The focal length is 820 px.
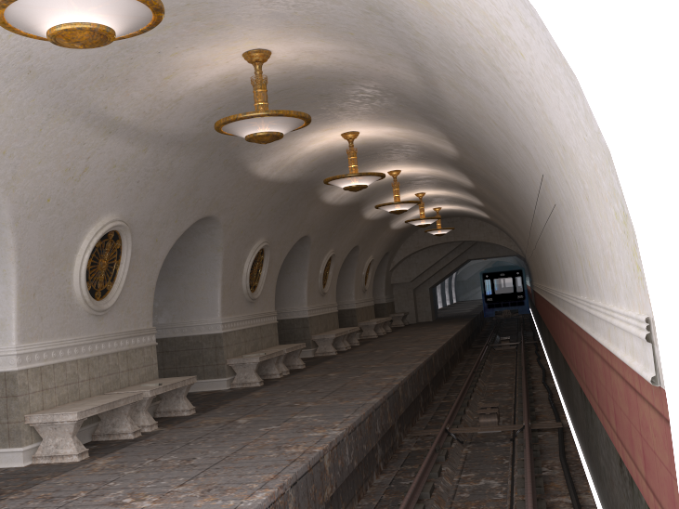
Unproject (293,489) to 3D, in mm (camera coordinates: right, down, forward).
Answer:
(-373, 1923, 6782)

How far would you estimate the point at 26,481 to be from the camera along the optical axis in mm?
7577

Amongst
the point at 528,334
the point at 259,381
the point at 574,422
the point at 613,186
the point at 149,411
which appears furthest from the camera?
the point at 528,334

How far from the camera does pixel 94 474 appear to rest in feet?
25.0

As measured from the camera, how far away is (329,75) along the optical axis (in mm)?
9533

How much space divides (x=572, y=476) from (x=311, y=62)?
5829mm

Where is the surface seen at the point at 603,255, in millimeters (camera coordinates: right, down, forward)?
(1394, 6, 4377)

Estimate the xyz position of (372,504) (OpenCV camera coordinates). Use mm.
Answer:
(376, 2902, 9644)

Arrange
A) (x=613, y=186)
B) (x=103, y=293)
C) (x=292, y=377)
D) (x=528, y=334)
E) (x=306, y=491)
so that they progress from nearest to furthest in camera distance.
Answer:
1. (x=613, y=186)
2. (x=306, y=491)
3. (x=103, y=293)
4. (x=292, y=377)
5. (x=528, y=334)

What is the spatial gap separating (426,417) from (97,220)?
8.27m

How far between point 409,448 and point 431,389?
5311 millimetres

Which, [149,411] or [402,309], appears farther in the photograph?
[402,309]

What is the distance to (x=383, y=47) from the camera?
300 inches

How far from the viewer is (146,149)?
9687mm

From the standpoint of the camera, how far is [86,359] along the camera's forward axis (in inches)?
387

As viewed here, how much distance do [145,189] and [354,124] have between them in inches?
145

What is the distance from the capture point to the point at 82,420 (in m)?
8.51

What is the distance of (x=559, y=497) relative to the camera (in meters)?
9.22

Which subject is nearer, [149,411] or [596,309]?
[596,309]

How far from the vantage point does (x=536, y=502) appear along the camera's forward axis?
870 centimetres

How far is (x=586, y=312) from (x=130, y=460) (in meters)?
4.68

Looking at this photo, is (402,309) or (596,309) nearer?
(596,309)

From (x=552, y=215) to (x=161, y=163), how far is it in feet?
16.6
